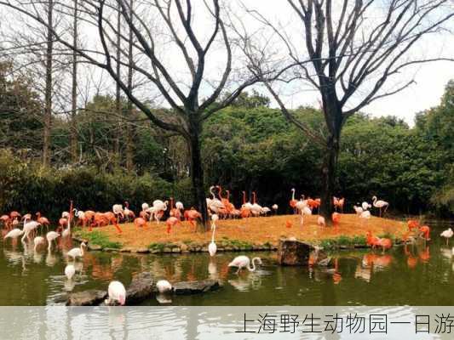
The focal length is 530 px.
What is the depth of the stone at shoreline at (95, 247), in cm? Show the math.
Opposite edges: (87, 247), (102, 248)
Real size: about 34.5 cm
Apparent size = sqrt((102 - 87)^2 + (248 - 247)^2) = 15 px
Depth = focal length * real size / apparent size = 530 * 34.5 / 15 = 1219.0 cm
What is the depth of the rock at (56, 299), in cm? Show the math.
Opposite edges: (47, 299), (68, 299)
Real size: about 27.3 cm
Apparent size = 68 - 47 = 21 px
Depth = focal length * real size / apparent size = 530 * 27.3 / 21 = 689.0 cm
